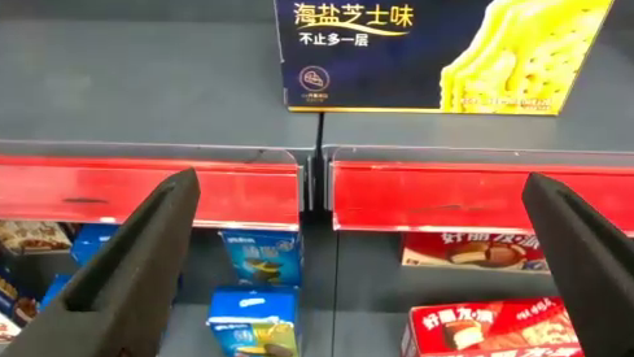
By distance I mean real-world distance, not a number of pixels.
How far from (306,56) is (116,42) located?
172 mm

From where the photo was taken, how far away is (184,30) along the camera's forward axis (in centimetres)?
32.4

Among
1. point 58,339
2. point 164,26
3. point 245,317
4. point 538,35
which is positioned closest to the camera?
point 58,339

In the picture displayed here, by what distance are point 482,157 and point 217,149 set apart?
0.148 metres

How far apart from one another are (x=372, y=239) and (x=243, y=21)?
414mm

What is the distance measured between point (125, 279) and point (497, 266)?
61.6cm

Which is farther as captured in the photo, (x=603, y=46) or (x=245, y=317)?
(x=245, y=317)

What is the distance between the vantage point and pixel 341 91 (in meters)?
0.244

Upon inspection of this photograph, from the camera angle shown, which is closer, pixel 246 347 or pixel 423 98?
pixel 423 98

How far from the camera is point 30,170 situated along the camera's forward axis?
9.75 inches

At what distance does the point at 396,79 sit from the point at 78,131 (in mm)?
190

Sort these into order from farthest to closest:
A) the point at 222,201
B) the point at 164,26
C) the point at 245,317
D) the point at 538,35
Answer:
1. the point at 245,317
2. the point at 164,26
3. the point at 222,201
4. the point at 538,35

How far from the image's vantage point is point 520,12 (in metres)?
0.202

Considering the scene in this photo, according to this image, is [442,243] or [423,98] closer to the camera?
[423,98]

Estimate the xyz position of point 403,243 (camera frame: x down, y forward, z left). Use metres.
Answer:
(0.095, 0.607, -0.127)

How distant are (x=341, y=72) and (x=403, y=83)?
36 mm

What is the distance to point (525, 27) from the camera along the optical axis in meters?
0.207

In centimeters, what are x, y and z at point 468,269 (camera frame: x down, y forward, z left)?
(13.5, 61.2, -22.5)

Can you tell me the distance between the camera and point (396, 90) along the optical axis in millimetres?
240

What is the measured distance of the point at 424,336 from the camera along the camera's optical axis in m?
0.461

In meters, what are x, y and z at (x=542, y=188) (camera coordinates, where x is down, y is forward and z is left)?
(0.003, 0.111, -0.061)

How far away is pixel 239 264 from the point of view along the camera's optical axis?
22.60 inches

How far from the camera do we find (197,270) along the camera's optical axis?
0.627m
